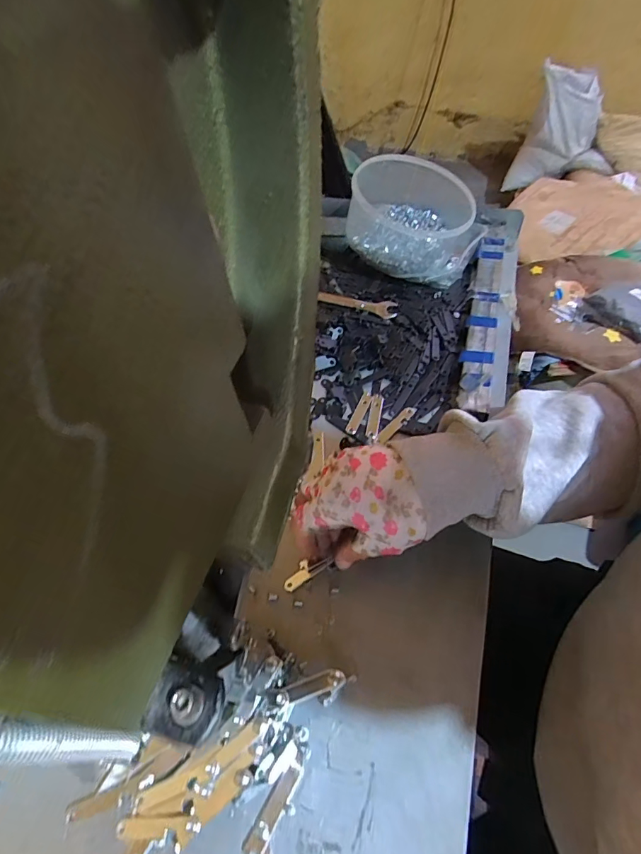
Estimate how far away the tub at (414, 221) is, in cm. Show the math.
Edges: (345, 229), (483, 229)
True size: about 17.6 cm
Size in pixels = 483 - 345 = 138 px
Focal length: about 450 px
Distance from the camera = focal length * true size / size in pixels = 450 * 17.6 / 138 = 57.4 cm
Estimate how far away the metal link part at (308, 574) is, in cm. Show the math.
Edges: (283, 589), (329, 556)
True size: about 4.5 cm
Size in pixels = sqrt((329 - 283)^2 + (589 - 556)^2) = 57 px
Distance from the camera = focal length * true size / size in pixels = 450 * 4.5 / 57 = 35.5 cm
